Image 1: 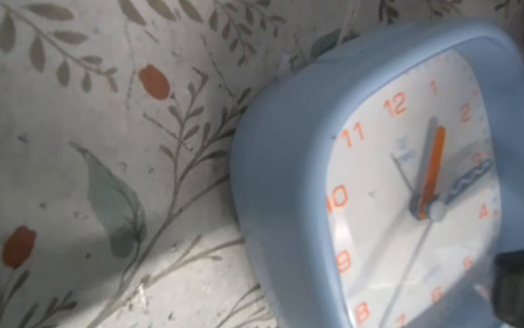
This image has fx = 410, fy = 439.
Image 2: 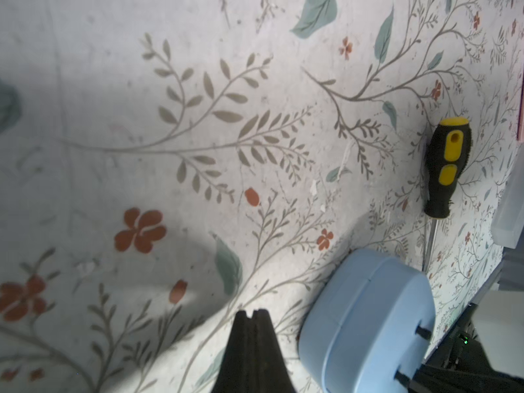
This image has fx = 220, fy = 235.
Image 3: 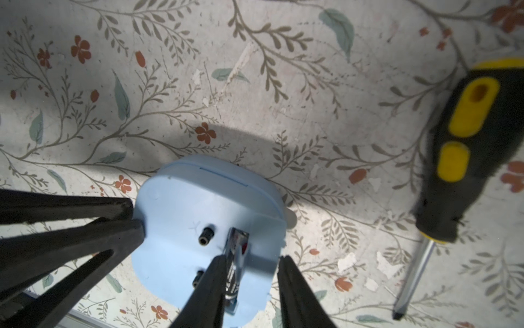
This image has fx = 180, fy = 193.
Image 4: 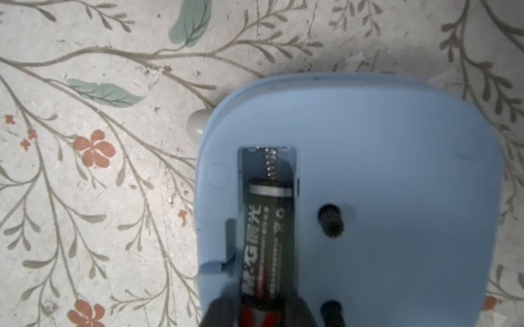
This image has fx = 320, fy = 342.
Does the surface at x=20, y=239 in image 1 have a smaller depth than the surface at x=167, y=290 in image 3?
Yes.
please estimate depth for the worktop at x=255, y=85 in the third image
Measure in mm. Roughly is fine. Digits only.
114
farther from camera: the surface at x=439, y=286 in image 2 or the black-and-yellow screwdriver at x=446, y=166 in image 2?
surface at x=439, y=286 in image 2
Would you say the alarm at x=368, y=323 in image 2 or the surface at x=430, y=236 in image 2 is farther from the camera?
surface at x=430, y=236 in image 2
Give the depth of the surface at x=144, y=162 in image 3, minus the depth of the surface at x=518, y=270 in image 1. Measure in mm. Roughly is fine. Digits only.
47
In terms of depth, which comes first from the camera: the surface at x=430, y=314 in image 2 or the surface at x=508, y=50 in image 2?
surface at x=430, y=314 in image 2
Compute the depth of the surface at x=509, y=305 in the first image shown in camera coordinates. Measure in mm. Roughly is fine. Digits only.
102
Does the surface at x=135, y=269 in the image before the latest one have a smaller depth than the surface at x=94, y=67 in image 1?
No.
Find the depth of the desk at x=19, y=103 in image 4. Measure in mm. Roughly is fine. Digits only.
121
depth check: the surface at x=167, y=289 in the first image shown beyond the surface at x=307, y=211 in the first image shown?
Yes.
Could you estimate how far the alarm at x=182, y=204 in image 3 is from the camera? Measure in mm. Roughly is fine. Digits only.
99
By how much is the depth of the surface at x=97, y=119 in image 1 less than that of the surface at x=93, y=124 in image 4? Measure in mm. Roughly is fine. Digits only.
27
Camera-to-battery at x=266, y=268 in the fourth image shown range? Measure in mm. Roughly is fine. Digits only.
97
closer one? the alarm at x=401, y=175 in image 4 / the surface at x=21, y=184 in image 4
alarm at x=401, y=175 in image 4
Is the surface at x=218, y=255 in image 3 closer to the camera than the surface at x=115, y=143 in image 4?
Yes.
